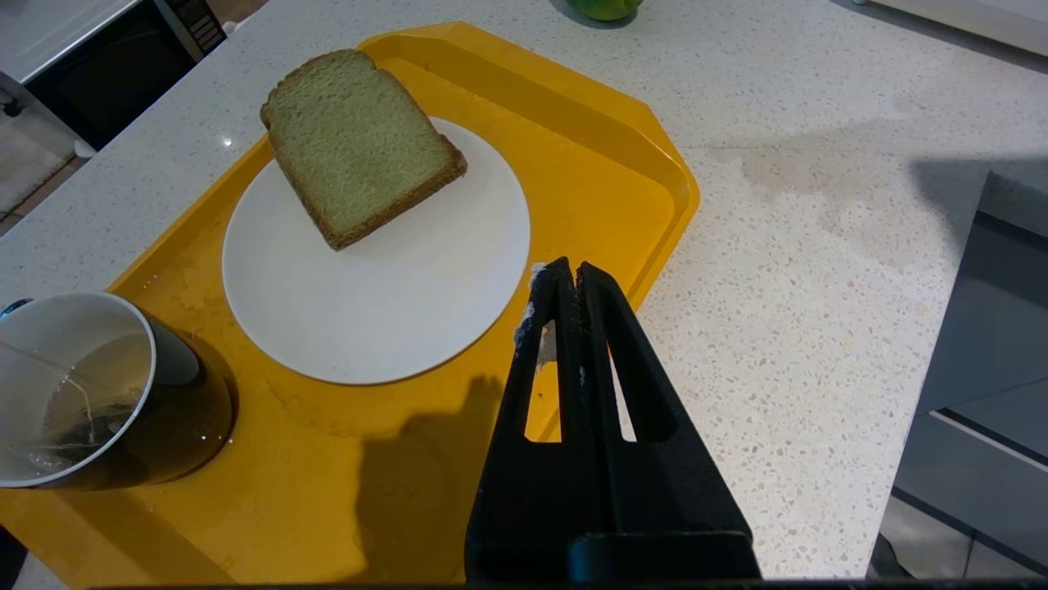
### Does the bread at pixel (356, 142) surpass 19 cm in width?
Nope.

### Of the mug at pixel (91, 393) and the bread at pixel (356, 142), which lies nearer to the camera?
The mug.

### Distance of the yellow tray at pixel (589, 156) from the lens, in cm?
Around 39.7 cm.

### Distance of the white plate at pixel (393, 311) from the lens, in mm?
Around 342 mm.

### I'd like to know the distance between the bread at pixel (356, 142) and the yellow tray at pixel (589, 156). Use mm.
Around 166 mm.

